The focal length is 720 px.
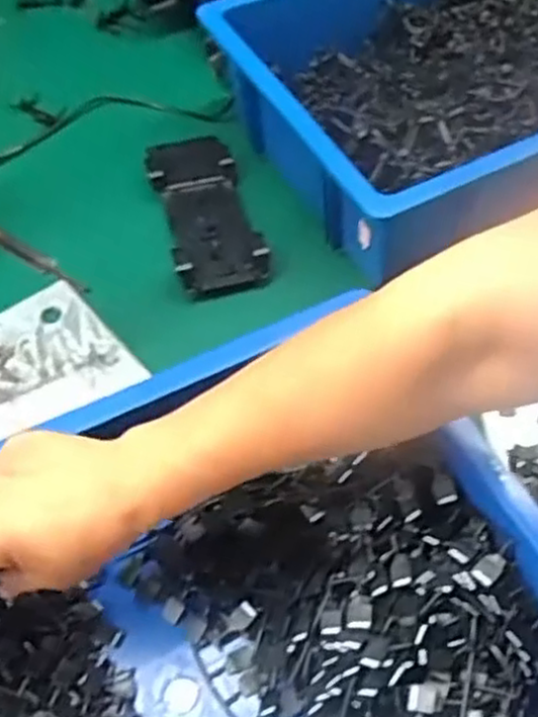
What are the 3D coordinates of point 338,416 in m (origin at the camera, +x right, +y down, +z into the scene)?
(0.034, 0.028, 0.342)

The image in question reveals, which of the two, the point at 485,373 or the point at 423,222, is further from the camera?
the point at 423,222

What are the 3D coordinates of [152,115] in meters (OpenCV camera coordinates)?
(-0.115, -0.249, 0.809)

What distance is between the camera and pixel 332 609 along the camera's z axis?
1.348ft

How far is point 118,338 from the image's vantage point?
0.63 m

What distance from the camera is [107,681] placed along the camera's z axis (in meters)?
0.45

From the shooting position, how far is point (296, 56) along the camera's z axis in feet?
2.52

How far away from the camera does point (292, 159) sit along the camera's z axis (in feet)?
2.29

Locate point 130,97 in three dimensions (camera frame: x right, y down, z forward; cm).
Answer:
(-13.9, -27.3, 83.1)

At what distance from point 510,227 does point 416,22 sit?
0.48m

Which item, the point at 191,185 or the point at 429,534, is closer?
the point at 429,534

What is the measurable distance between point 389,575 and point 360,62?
0.54 meters

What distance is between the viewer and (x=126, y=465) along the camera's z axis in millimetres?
382

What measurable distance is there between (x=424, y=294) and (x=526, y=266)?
4.6cm

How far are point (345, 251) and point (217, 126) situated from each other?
0.22 metres

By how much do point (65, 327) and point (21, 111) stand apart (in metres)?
0.30

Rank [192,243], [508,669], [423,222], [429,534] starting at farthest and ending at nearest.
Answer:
1. [192,243]
2. [423,222]
3. [429,534]
4. [508,669]

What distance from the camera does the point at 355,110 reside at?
0.65 meters

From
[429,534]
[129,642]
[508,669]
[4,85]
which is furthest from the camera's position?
[4,85]

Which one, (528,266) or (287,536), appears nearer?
(528,266)

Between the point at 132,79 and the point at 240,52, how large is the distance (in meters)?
0.22

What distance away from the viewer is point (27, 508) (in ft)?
1.24

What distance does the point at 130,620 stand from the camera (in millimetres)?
480
